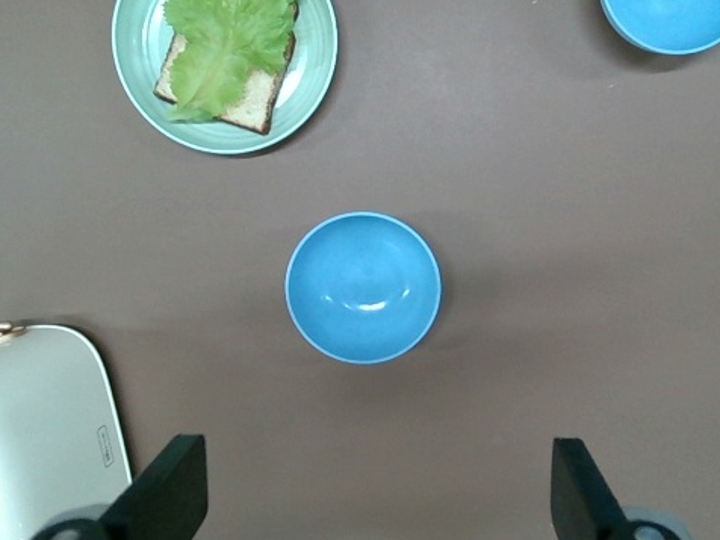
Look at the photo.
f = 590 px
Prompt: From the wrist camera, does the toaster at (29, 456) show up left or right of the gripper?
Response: For the toaster at (29, 456), it's left.

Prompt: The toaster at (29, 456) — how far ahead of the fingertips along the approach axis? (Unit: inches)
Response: It's 10.5 inches.

